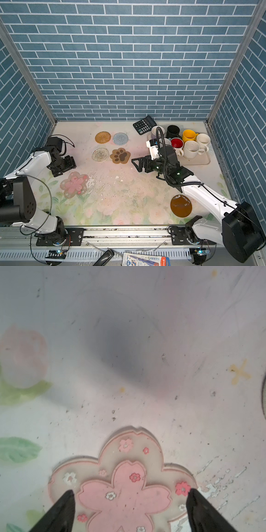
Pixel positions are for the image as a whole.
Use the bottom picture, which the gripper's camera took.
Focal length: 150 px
<question>Robot self-check: advance 2 cm in gripper direction; still short of the pink flower-shaped coaster at <123, 490>? Write 1 for yes and 0 for no.</question>
<answer>1</answer>
<question>Is the arm lined up on the pink flower-shaped coaster at <123, 490>, give or take 3 cm? Write 1 for yes and 0 for no.</question>
<answer>0</answer>
